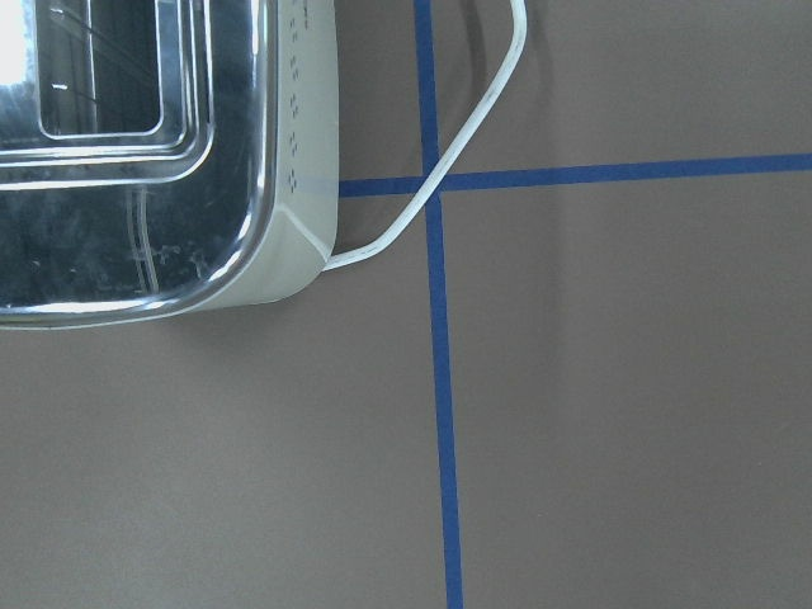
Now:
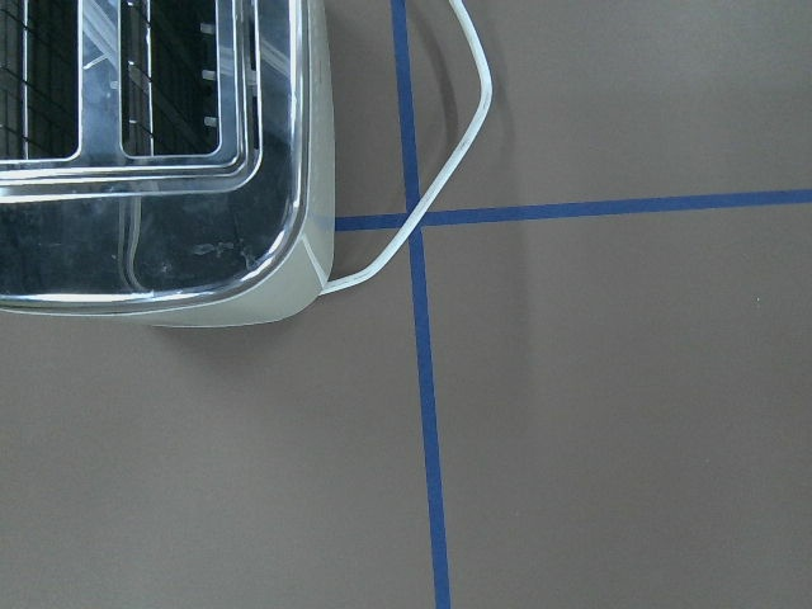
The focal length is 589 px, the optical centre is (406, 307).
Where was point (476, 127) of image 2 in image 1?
[506, 73]
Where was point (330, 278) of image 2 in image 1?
[334, 252]
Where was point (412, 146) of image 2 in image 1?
[431, 96]
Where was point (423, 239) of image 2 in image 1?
[441, 206]
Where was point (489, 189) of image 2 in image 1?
[520, 148]
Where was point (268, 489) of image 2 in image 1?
[268, 479]
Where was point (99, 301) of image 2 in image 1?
[24, 316]
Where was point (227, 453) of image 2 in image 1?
[225, 441]
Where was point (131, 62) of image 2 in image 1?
[57, 10]
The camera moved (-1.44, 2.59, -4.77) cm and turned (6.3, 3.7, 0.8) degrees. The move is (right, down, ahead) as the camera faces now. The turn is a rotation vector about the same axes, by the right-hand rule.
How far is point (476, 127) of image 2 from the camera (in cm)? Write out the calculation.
In image 1: (506, 73)
Lens distortion: small
Corrected for the turn = (506, 73) rotated by (-6.3, -3.7, -0.8) degrees = (462, 146)
Disparity in y = 146 - 127 = 19 px
Pixels from centre = 146 - 307 = -161 px
Depth = (focal length × move down - pixels from centre × move ahead) / disparity = (589 × 2.59 - (-161) × (-4.77)) / 19 = (1525.51 - 767.97) / 19 = 757.54 / 19 = 39.9 cm
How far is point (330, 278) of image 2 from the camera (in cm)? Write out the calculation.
In image 1: (334, 252)
Lens distortion: small
Corrected for the turn = (334, 252) rotated by (-6.3, -3.7, -0.8) degrees = (295, 318)
Disparity in y = 318 - 278 = 40 px
Pixels from centre = 318 - 307 = 11 px
Depth = (focal length × move down - pixels from centre × move ahead) / disparity = (589 × 2.59 - 11 × (-4.77)) / 40 = (1525.51 - (-52.47)) / 40 = 1577.98 / 40 = 39.4 cm
